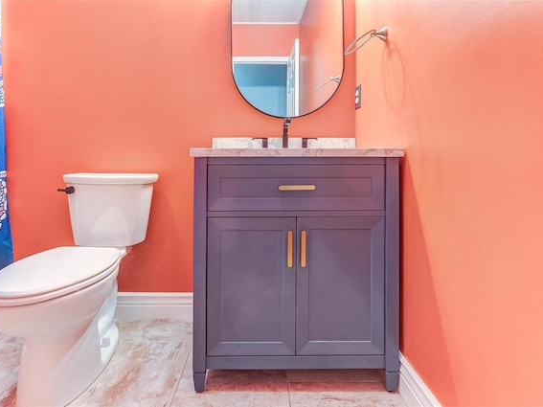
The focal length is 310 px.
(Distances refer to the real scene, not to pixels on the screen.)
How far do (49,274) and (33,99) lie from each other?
115 centimetres

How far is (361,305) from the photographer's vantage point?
111cm

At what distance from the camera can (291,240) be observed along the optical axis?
1.11 m

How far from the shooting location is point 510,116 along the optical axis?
64cm

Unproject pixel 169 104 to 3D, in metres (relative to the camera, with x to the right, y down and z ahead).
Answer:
(-0.55, -0.53, 1.69)

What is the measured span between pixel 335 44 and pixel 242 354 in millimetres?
1612

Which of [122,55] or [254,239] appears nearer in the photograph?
[254,239]

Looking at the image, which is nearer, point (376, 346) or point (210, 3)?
point (376, 346)

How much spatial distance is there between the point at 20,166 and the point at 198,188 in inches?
49.8

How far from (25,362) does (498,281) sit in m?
1.44

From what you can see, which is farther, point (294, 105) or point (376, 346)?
point (294, 105)

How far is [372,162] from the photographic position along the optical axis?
3.61ft

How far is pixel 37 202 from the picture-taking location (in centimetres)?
171

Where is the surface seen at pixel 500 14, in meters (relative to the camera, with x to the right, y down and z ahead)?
(0.50, -0.41, 0.66)

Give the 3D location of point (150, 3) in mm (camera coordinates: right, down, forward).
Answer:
(-641, -1065, 1663)

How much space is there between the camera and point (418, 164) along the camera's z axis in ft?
3.35

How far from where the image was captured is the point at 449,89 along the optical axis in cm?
85

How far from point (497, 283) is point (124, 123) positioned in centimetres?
175

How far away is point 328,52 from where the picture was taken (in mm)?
1705

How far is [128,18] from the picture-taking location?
5.46 feet

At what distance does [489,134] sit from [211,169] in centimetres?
81
